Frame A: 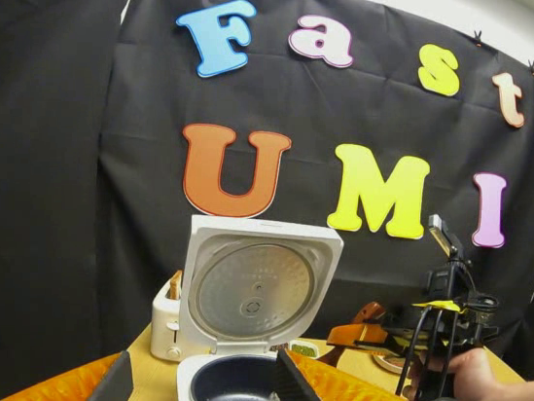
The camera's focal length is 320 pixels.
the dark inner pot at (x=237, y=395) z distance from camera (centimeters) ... 41.2
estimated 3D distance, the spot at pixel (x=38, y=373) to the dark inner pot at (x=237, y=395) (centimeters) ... 61.8
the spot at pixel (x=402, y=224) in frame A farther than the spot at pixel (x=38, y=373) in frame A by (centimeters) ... 37.0
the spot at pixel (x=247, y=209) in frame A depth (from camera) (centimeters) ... 86.9
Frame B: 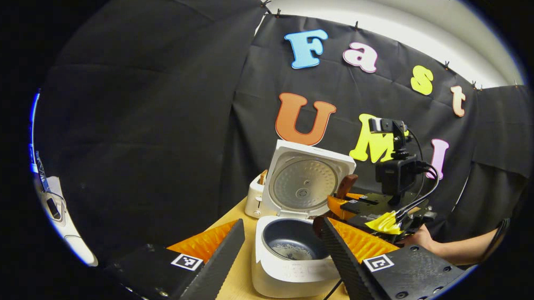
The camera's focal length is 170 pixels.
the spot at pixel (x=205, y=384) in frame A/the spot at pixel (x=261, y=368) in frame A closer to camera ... spot at pixel (x=205, y=384) in frame A
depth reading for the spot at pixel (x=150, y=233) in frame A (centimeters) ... 81.4
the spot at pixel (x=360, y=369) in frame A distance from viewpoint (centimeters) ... 63.0
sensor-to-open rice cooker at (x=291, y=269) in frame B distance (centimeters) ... 23.2
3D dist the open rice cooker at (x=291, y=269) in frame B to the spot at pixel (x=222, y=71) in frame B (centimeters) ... 89.9
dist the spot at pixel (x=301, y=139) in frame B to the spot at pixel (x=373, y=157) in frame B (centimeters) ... 42.0
